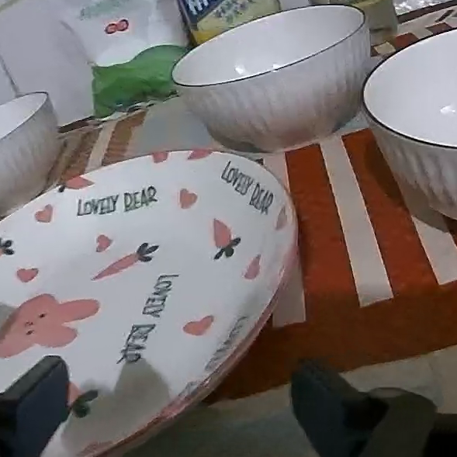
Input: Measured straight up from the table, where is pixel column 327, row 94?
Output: 0.034 metres
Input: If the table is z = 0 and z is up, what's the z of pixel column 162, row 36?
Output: 0.052 metres
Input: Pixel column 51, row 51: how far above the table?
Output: 0.067 metres
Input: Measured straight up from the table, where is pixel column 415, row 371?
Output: 0.000 metres
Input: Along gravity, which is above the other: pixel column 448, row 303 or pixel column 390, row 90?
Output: pixel column 390, row 90
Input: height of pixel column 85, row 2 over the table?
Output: 0.099 metres
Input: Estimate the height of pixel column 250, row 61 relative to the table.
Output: 0.035 metres
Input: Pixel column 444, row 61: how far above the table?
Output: 0.049 metres
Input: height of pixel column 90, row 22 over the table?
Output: 0.082 metres
